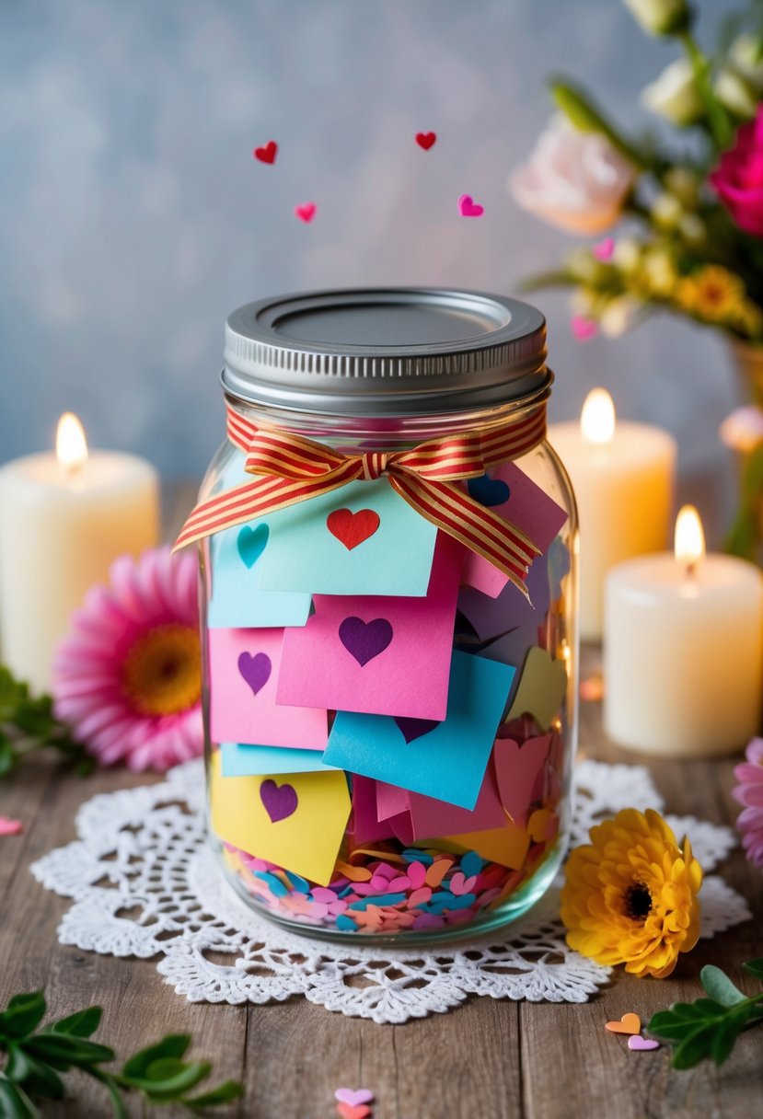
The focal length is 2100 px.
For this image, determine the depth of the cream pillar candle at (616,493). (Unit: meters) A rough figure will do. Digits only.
0.79

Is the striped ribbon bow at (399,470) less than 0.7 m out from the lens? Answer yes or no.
Yes.

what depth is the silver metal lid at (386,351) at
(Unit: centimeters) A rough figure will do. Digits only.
53

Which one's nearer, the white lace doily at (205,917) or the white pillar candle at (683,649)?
white lace doily

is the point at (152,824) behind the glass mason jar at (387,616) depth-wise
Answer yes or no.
Yes.

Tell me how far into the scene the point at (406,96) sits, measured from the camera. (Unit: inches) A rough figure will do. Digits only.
36

